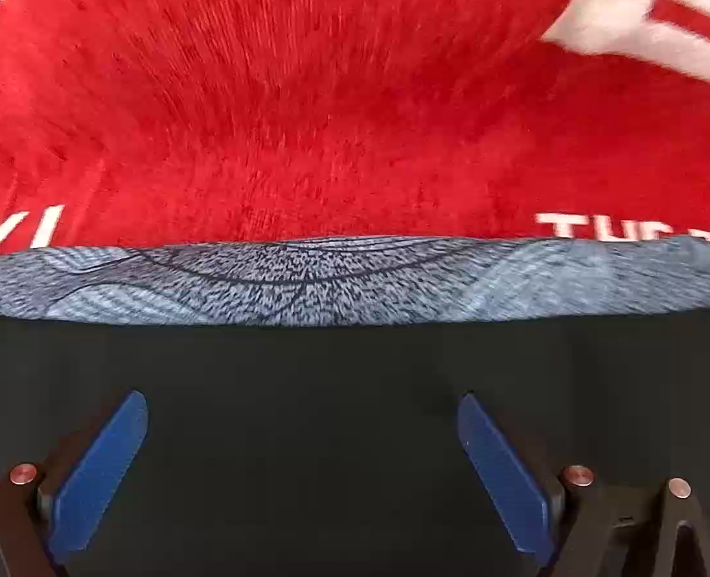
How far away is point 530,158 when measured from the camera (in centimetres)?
16.2

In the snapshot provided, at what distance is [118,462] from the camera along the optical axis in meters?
0.083

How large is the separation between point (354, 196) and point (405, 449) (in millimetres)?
105

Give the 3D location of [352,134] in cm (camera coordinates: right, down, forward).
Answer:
(0.0, -6.5, 16.2)

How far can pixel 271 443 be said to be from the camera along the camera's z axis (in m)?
0.136

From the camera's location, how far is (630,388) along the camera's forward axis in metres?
0.147

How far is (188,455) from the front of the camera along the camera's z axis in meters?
0.133

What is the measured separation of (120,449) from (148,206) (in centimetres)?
12.4

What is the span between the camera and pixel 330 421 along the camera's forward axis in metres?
0.139

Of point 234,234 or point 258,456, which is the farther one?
point 234,234

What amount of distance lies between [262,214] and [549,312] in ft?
0.434

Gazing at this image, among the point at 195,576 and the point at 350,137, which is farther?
the point at 350,137

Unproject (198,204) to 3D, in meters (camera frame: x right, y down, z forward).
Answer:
(-0.071, -0.039, 0.170)

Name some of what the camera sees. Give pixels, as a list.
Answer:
- red blanket (298,63)

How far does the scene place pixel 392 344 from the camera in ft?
0.491

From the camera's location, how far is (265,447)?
13.5 centimetres

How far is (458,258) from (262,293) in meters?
0.082
